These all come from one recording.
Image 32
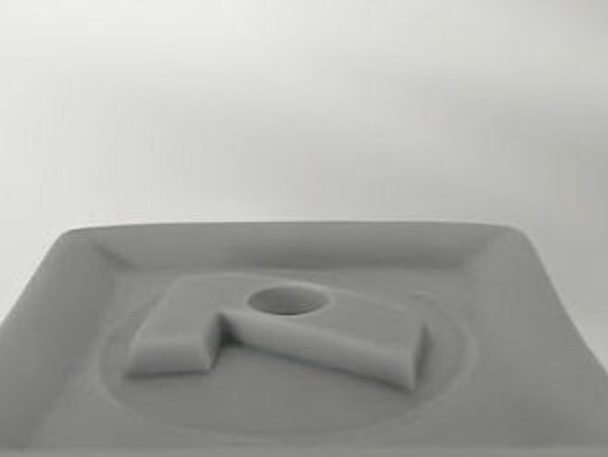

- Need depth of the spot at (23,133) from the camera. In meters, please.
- 0.261 metres
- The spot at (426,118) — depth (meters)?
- 0.258 metres
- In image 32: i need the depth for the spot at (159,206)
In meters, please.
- 0.266 metres
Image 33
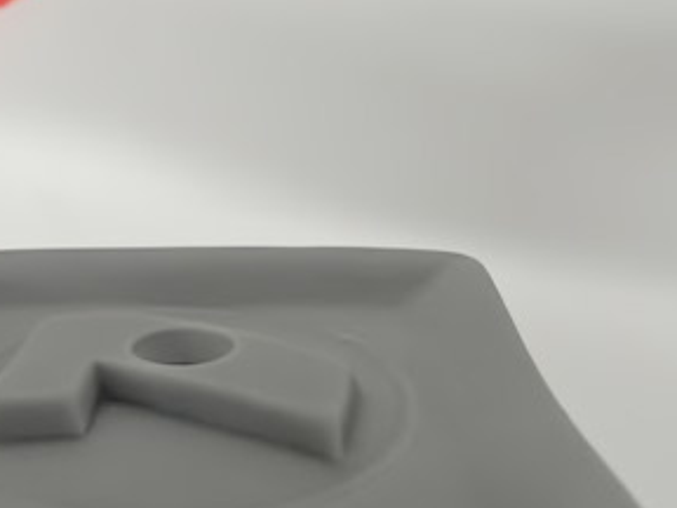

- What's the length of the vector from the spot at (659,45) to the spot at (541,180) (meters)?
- 0.039 metres
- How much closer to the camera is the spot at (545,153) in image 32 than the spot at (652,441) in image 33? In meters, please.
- 0.042 metres
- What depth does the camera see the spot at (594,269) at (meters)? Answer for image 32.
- 0.271 metres
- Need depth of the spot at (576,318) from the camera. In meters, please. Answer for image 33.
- 0.292 metres
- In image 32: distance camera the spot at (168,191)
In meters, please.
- 0.265 metres
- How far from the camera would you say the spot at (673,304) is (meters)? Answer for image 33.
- 0.293 metres
